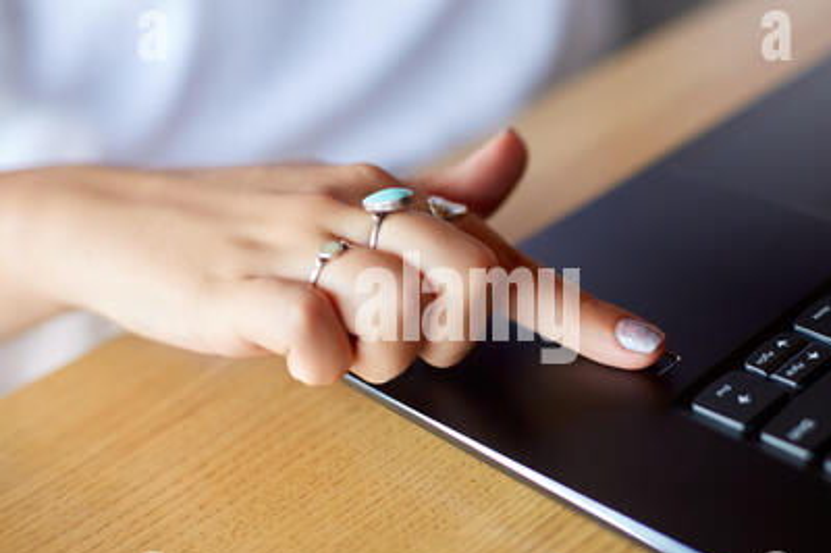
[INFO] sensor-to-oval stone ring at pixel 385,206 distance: 396 millimetres
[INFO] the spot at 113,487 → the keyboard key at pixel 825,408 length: 180 millimetres
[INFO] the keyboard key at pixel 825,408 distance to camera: 341 millimetres
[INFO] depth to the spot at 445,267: 377 millimetres
